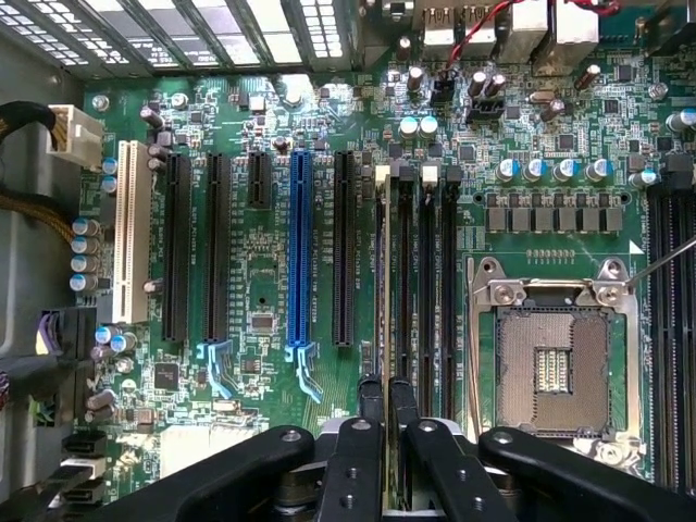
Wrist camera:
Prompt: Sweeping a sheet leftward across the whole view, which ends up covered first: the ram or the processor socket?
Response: the processor socket

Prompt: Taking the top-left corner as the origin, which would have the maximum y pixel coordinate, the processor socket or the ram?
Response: the processor socket

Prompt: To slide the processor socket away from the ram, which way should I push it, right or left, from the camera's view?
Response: right

